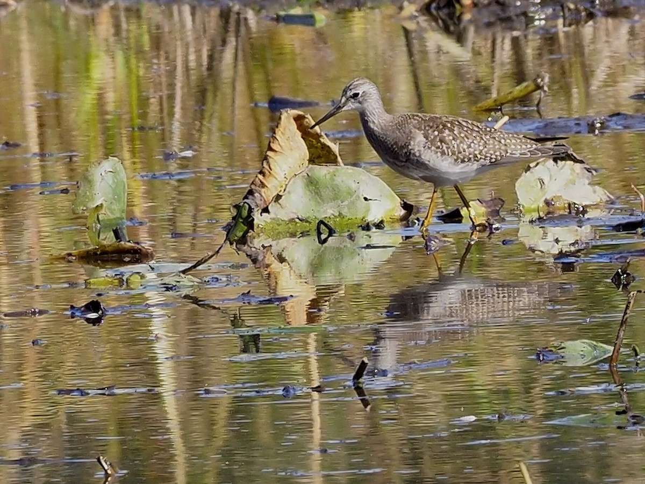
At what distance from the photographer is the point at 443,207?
15.6 m

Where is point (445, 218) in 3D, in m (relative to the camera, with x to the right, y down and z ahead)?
(0.62, -0.12, 14.78)

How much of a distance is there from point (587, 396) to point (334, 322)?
7.46 ft

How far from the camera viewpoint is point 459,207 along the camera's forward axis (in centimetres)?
1497

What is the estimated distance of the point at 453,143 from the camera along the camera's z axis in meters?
14.7

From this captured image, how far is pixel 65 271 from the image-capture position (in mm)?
12961

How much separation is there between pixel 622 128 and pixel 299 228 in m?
4.64

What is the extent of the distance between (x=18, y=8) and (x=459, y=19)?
375 inches

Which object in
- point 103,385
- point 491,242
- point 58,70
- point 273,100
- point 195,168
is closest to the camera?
point 103,385

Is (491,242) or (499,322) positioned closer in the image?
(499,322)

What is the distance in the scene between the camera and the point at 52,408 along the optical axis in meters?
8.73

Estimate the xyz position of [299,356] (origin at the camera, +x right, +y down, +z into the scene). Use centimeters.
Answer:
(-7, 37, 963)

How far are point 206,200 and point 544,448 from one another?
8465mm

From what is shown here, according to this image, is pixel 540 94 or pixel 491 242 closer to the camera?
pixel 491 242

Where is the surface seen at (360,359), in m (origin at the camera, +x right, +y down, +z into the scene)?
(0.12, 0.38, 9.41)

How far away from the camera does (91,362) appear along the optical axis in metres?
9.75

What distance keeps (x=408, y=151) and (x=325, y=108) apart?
6642mm

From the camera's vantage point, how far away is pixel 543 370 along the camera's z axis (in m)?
8.95

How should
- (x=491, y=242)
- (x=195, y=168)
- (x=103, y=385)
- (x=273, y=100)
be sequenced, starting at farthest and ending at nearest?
(x=273, y=100)
(x=195, y=168)
(x=491, y=242)
(x=103, y=385)

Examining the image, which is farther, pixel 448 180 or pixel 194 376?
pixel 448 180

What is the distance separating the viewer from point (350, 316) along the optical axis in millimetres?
10664

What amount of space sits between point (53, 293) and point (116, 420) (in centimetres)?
365

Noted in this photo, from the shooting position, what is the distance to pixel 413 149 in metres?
14.7
